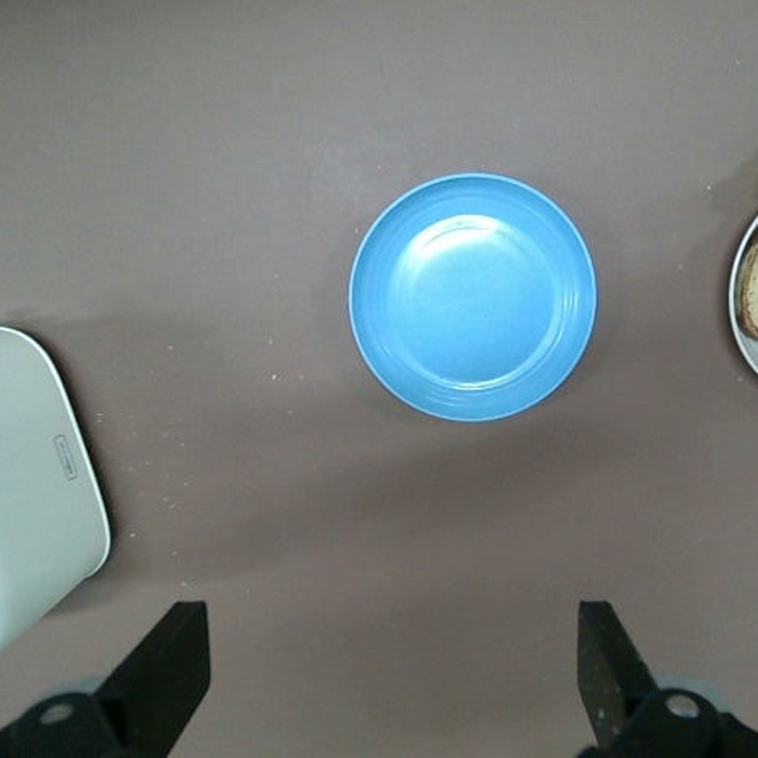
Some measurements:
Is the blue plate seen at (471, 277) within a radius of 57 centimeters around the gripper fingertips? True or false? True
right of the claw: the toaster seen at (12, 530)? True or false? False
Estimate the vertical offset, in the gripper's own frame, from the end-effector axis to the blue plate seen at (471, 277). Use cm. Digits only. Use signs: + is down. -11.3
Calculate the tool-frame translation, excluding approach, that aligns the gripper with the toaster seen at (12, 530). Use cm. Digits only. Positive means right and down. [-28.3, 6.7]
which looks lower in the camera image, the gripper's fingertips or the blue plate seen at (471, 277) The gripper's fingertips
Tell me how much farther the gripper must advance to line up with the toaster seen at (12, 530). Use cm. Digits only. 26.0
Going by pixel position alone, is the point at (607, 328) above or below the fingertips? Above
